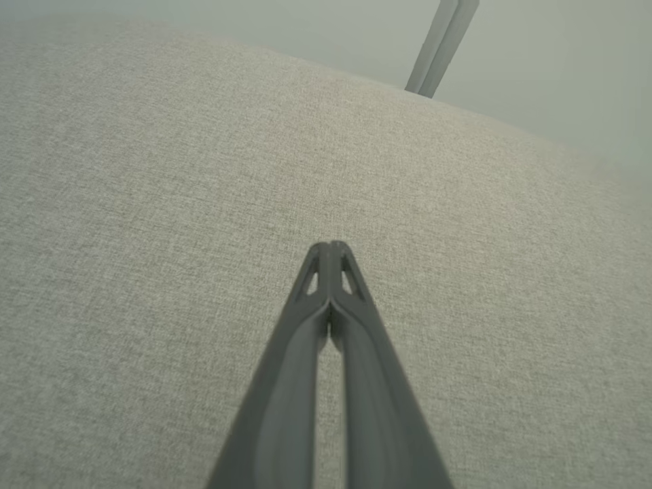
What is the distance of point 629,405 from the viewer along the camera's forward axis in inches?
6.77

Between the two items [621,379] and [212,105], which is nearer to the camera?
[621,379]

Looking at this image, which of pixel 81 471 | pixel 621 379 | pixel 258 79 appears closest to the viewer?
pixel 81 471

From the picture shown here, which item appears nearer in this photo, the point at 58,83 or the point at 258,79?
the point at 58,83

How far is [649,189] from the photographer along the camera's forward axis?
0.370 meters

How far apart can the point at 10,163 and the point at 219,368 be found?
16.2 cm

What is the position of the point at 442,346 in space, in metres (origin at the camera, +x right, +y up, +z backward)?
(0.058, -0.050, -0.165)

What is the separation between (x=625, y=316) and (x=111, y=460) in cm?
28.4

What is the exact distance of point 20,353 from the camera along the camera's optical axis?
4.76 inches

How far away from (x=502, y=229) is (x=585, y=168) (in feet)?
0.711

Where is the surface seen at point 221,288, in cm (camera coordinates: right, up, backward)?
(-4.9, -2.1, -15.5)

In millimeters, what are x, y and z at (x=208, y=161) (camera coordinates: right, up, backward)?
(-74, 53, -205)

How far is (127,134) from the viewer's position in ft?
0.667

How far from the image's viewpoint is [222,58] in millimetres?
313

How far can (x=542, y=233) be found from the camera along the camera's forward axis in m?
0.241

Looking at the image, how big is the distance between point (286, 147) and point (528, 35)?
2.166 ft

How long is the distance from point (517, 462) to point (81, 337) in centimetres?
19.1

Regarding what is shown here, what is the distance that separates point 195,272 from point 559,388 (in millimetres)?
190

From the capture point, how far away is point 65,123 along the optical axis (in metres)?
0.196

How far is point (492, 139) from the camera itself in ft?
1.108

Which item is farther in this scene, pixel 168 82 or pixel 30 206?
pixel 168 82

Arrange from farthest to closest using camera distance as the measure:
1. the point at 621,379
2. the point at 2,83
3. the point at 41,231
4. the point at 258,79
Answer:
the point at 258,79
the point at 2,83
the point at 621,379
the point at 41,231

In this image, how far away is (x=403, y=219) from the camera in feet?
0.701
